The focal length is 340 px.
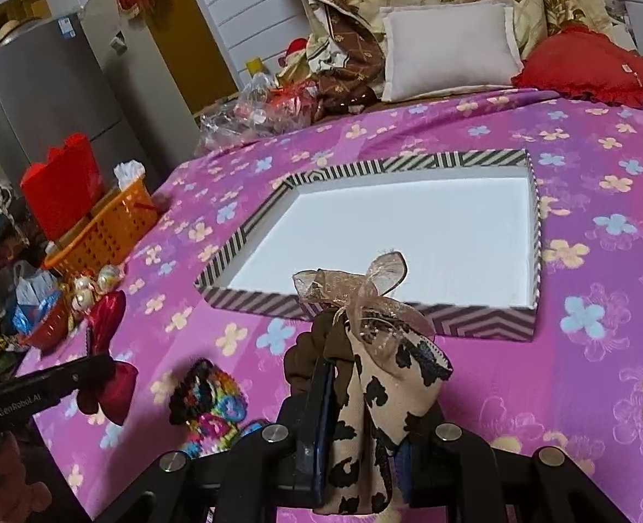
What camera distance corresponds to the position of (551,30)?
0.637 metres

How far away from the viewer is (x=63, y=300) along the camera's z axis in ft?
1.693

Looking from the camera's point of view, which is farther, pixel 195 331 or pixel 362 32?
pixel 362 32

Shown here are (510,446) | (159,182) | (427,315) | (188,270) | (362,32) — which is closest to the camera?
(510,446)

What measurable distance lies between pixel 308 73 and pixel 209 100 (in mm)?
615

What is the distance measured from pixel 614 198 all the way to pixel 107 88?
1.813 metres

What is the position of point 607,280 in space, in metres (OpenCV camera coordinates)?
(0.220, 0.011, 0.192)

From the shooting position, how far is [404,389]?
0.255 ft

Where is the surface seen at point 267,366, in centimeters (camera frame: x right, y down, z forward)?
(-4.7, 8.8, 27.4)

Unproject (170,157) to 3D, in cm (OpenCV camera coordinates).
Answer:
(-89.4, -61.3, 178.0)

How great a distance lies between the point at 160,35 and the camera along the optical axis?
3.975 ft

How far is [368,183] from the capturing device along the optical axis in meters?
0.433

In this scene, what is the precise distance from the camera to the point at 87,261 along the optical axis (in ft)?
1.940

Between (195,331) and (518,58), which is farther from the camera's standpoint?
(518,58)

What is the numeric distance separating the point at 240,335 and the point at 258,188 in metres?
0.364

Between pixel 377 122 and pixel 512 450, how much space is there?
0.617 metres

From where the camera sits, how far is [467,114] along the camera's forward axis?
504mm

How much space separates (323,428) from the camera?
7.5 centimetres

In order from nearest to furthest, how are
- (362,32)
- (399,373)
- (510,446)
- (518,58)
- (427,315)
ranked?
(399,373), (510,446), (427,315), (518,58), (362,32)

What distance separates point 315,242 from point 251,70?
3.754ft

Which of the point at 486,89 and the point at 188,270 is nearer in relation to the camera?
the point at 188,270

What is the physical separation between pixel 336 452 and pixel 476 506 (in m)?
0.040

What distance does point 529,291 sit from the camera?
0.715 ft
